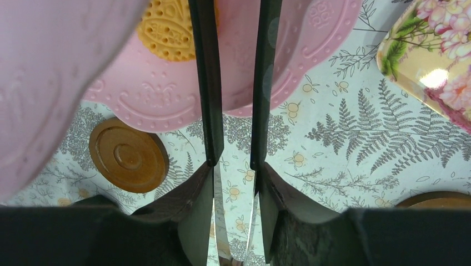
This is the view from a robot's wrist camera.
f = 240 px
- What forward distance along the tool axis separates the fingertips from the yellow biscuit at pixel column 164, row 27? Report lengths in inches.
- Roughly 1.7in.
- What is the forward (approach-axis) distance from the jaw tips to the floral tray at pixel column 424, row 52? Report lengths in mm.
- Something like 102mm.
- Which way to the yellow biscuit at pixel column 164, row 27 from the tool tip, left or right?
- The answer is left.
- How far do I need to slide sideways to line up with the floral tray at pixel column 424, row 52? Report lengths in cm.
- Should be 15.9cm to the right.
